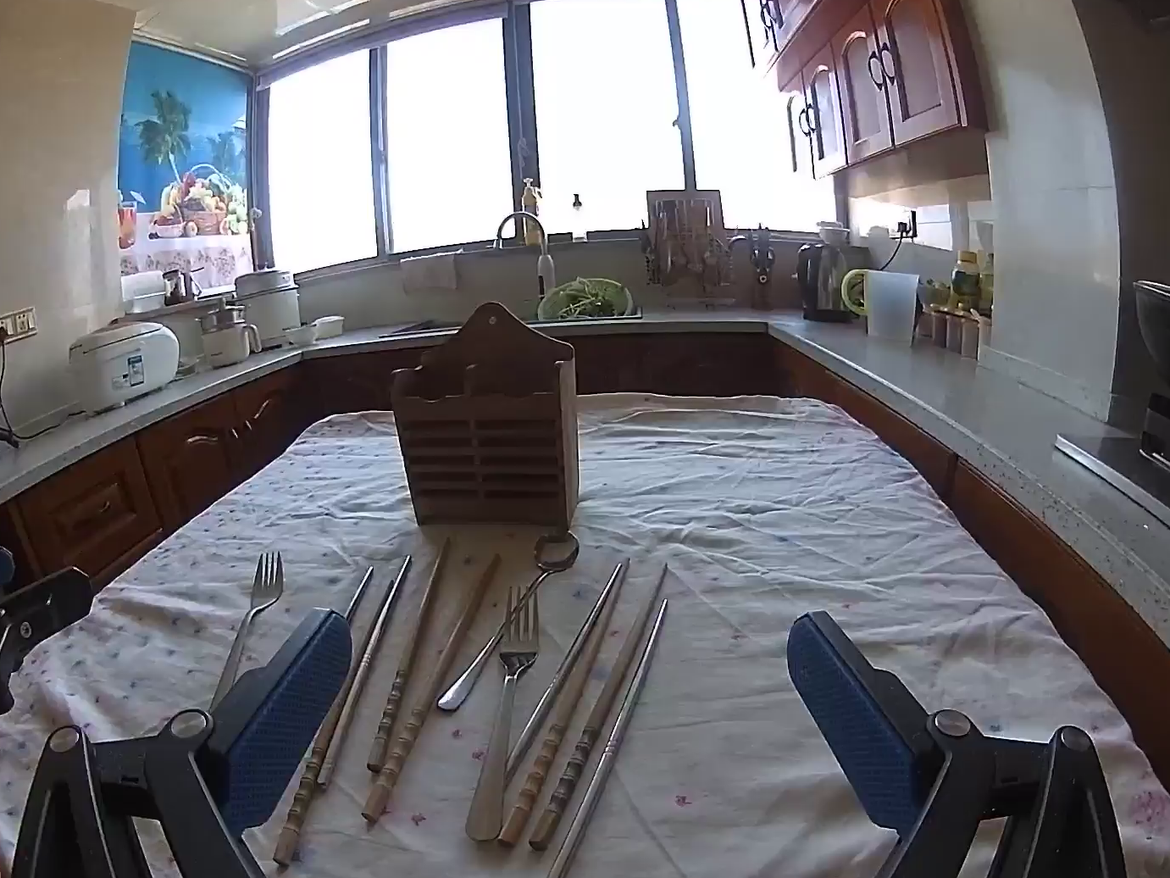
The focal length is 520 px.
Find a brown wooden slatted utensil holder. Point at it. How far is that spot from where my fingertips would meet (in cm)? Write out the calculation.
Where the fingertips would meet: at (572, 605), depth ≈ 12.9 cm
Brown wooden slatted utensil holder: at (483, 413), depth ≈ 41.2 cm
Ahead = object depth - fingertip depth = 41.2 - 12.9 = 28.3 cm
Right of the fingertips ≈ -6.8 cm
Down from the fingertips ≈ -7.5 cm
Distance = sqrt(ahead^2 + right^2 + down^2) = sqrt(28.3^2 + (-6.8)^2 + (-7.5)^2) = 30.1 cm
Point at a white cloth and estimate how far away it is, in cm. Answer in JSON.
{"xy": [728, 849], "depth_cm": 16.1}
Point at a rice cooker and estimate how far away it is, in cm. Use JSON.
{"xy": [125, 352], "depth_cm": 98.4}
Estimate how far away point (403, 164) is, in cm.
196.7
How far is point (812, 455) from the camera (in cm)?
53.9
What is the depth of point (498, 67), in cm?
176.0
